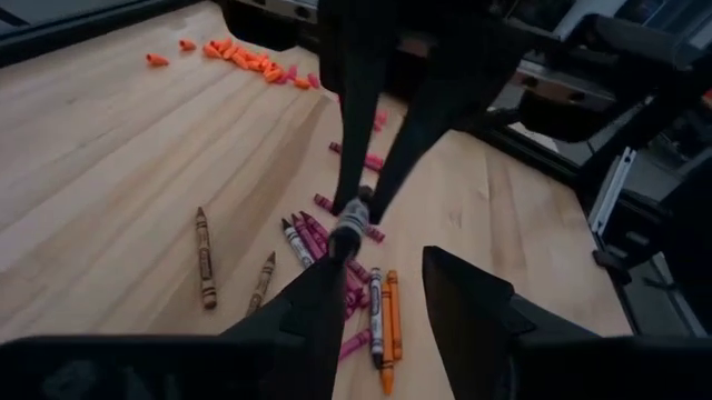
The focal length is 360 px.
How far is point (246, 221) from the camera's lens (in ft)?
1.044

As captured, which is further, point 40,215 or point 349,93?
point 40,215

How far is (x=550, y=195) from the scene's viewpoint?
60.3cm

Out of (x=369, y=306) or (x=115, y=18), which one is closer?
(x=369, y=306)

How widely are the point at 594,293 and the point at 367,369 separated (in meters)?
0.351

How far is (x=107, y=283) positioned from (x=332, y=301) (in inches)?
9.16

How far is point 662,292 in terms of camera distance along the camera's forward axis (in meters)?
2.107

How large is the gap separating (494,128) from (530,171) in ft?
0.326

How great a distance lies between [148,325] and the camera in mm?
230

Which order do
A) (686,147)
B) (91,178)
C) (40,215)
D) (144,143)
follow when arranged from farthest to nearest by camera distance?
1. (686,147)
2. (144,143)
3. (91,178)
4. (40,215)

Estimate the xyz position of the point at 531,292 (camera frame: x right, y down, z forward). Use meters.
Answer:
(0.196, 0.101, 0.408)

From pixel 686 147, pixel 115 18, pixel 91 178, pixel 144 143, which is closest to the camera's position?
pixel 91 178

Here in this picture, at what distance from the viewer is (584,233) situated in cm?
55.8

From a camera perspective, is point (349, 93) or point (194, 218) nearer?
point (349, 93)

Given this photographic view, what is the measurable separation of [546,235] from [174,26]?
59.4 cm

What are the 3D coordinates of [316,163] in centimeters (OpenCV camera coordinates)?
(-4.8, -4.5, 41.1)

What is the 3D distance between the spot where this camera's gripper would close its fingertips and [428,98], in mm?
63

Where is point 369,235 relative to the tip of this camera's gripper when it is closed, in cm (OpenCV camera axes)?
(0.1, 1.3, 25.7)

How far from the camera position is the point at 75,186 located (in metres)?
0.275

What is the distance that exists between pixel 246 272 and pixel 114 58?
0.302 m

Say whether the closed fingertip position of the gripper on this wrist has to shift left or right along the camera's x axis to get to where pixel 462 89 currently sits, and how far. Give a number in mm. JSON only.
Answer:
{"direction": "right", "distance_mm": 28}

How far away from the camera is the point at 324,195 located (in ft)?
1.251

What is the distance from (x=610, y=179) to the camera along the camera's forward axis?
0.596 m

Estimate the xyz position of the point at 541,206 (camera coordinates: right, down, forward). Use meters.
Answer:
(0.287, 0.004, 0.565)

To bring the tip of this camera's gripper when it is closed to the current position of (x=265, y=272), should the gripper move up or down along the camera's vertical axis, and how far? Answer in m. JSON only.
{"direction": "down", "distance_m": 0.036}

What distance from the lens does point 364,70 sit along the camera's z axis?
13.1 cm
